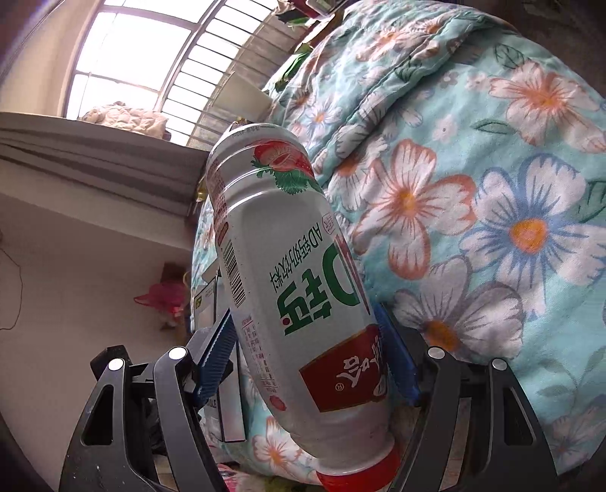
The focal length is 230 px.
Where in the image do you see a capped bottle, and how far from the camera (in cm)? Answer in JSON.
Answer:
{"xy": [299, 288], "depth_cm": 7.1}

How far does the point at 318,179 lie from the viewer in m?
0.192

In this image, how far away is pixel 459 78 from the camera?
9.6cm

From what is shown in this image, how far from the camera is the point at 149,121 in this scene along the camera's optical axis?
56.15 inches

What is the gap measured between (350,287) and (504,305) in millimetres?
63

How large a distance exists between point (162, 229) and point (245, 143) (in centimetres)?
146.9

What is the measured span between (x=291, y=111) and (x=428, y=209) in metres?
0.230

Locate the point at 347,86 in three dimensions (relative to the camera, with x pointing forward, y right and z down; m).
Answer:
(0.172, 0.034, -0.147)

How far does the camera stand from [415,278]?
105mm

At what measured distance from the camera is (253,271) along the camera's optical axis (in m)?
0.072

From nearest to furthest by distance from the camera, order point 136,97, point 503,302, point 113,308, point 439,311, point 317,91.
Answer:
point 503,302 → point 439,311 → point 317,91 → point 113,308 → point 136,97

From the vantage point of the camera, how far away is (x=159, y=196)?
4.272 feet

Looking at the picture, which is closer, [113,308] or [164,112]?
[113,308]

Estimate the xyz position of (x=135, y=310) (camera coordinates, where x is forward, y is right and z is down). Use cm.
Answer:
(134.0, -130.5, 46.3)

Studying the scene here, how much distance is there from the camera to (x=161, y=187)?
1289 mm

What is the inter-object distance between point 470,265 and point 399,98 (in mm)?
130

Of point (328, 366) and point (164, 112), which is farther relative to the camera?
point (164, 112)

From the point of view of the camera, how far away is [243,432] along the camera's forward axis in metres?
0.182
